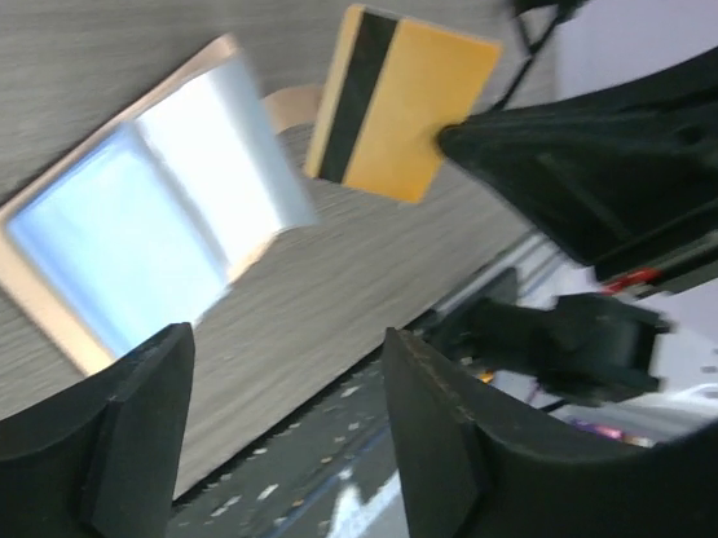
the orange-yellow credit card how wide
Answer in millimetres. -> approx. 50 millimeters
What is the depth value of the orange-yellow credit card in millimetres? -> approx. 199 millimeters
